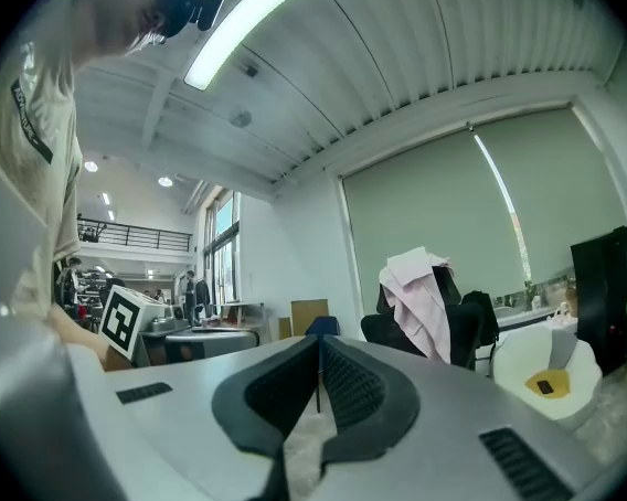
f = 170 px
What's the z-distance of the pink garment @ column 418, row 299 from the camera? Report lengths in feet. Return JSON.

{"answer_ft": 1.6}

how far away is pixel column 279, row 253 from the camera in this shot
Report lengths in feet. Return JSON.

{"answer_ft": 8.3}

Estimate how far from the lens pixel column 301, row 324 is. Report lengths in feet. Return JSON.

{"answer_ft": 6.8}

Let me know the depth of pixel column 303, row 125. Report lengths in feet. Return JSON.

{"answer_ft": 5.4}

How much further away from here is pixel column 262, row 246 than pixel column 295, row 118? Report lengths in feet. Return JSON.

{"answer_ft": 4.2}

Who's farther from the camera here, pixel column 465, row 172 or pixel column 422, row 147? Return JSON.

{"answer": "pixel column 422, row 147"}

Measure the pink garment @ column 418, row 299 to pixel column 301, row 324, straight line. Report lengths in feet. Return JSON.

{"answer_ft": 6.1}

